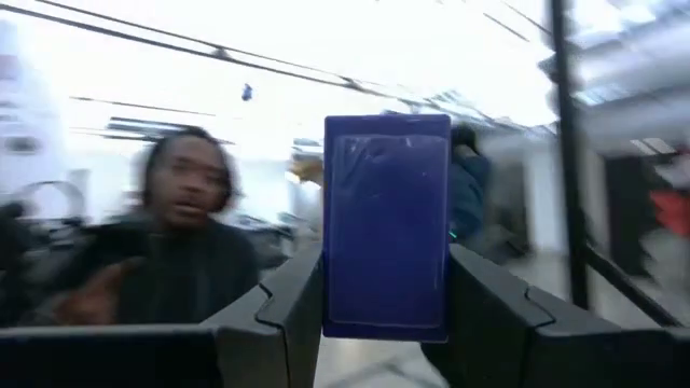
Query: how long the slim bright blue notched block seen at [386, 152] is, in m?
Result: 0.060 metres
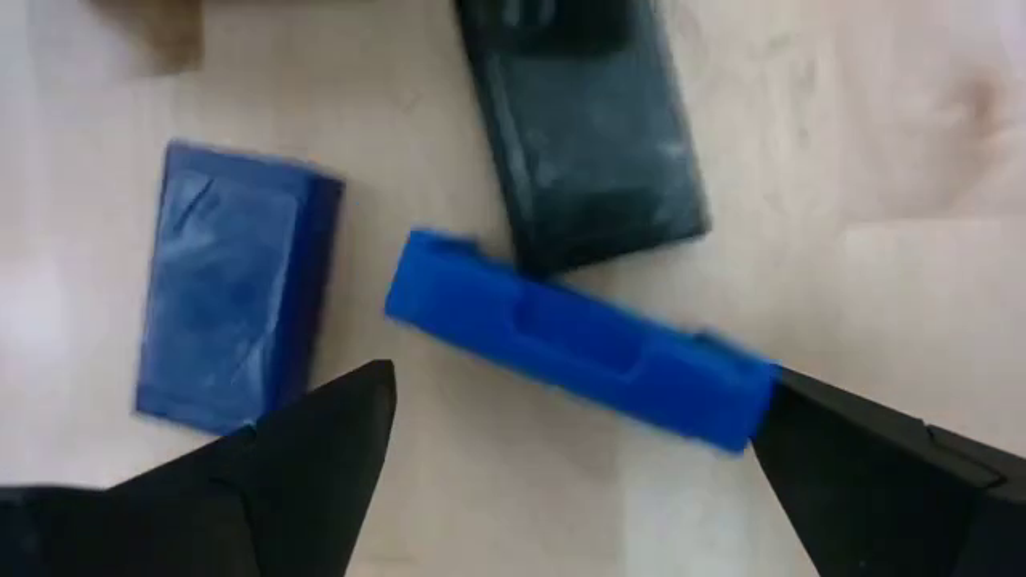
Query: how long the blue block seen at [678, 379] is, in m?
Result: 0.063 metres
